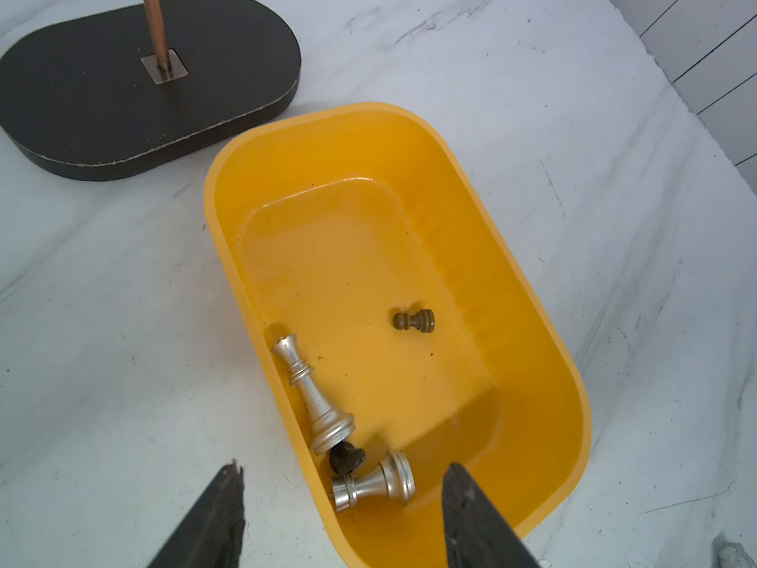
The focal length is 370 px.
Input: how far forward must the claw go to be level with the black pawn @ x=346, y=455
1) 4.8 centimeters
2) 8.0 centimeters
3) 1.7 centimeters
4) 2.8 centimeters
Output: 2) 8.0 centimeters
Input: how far forward must the claw go to be level with the dark pawn @ x=412, y=321
1) 9.6 centimeters
2) 15.1 centimeters
Output: 2) 15.1 centimeters
Input: Do you need to move left to be aligned with the dark pawn @ x=412, y=321?
1) Yes
2) No
Output: 2) No
Input: How much do the fingers need to go left or right to get in line with the black pawn @ x=346, y=455?
Output: Right: 0.9 centimeters.
